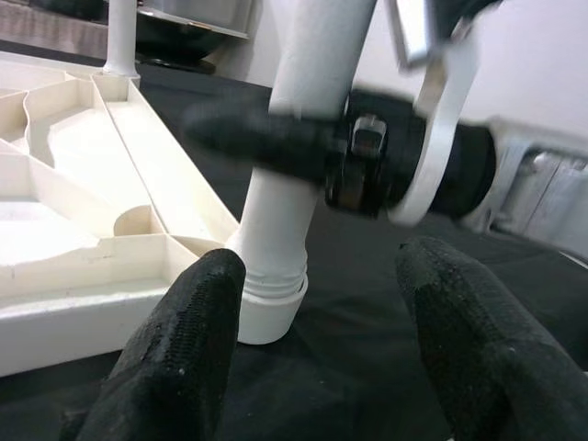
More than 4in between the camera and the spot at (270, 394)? yes
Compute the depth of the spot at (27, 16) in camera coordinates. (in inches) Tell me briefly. Looks like 35.5in.
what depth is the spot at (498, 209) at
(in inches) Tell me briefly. About 6.4in.
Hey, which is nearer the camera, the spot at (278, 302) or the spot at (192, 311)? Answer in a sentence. The spot at (192, 311) is closest.
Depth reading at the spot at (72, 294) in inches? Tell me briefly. Approximately 6.9in.
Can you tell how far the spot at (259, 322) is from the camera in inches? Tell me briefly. 8.5in, roughly.
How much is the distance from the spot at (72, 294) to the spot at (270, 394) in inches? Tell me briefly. Estimated: 4.4in.
